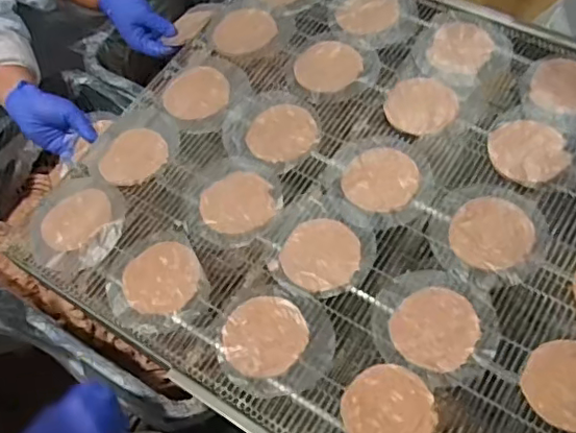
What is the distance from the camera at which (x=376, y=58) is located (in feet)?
2.634

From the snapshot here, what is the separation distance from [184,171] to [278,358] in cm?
26.0

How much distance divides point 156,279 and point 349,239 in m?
0.217

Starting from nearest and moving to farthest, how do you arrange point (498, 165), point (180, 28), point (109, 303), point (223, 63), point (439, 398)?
point (439, 398) < point (109, 303) < point (498, 165) < point (223, 63) < point (180, 28)

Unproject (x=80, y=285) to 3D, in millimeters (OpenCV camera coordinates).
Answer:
(-232, 77, 659)

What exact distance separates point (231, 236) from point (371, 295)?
0.168 metres

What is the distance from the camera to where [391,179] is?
0.705 m

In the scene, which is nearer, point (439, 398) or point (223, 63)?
point (439, 398)

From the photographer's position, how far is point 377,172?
0.711 meters

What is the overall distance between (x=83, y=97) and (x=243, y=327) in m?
0.568

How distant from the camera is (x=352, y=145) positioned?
733mm

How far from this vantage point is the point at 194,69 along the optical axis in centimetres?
82.0

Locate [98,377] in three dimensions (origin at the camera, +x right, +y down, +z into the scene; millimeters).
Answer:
(-240, 203, 741)

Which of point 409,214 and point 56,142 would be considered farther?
point 56,142

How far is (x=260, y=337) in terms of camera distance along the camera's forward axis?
2.016 feet

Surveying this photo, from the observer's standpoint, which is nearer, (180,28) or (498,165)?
(498,165)

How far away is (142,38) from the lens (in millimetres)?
895

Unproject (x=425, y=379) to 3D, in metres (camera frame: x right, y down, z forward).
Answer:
(0.133, 0.158, 0.586)

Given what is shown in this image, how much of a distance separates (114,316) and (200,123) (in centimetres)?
26.9

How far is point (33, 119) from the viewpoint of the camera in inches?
32.63

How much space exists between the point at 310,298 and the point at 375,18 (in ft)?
1.375

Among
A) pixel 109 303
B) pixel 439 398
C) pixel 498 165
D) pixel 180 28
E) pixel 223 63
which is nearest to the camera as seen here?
pixel 439 398

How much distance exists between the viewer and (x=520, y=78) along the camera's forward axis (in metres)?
0.774
